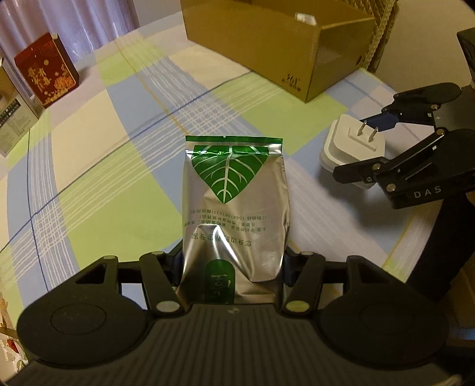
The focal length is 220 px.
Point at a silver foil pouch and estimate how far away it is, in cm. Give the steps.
Position in the image: (236, 216)
Endpoints: (182, 218), (289, 224)
Size in pixels = √((289 - 182)² + (224 - 218)²) = 107 px
Real size ≈ 6.4 cm
Distance = focal length · real size / size in pixels = 220 · 6.4 / 107 = 13.2 cm
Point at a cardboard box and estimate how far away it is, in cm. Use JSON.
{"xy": [305, 58], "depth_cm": 24.6}
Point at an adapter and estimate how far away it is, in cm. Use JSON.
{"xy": [352, 141], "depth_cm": 17.7}
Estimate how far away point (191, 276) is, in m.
0.11
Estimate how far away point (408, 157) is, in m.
0.12
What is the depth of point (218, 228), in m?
0.13
